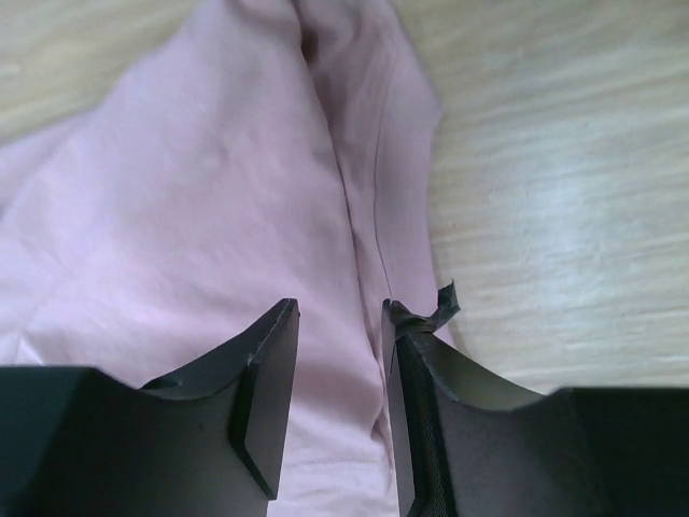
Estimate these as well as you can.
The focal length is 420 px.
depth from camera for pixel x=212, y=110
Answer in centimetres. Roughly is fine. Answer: 18 cm
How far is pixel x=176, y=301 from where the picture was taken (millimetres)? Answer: 216 mm
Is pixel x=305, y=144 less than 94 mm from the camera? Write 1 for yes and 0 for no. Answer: 0
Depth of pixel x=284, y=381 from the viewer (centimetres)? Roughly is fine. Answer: 12 cm
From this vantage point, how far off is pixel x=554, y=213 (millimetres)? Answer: 168 mm
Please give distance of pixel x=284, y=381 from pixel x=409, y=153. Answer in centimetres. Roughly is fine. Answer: 10 cm
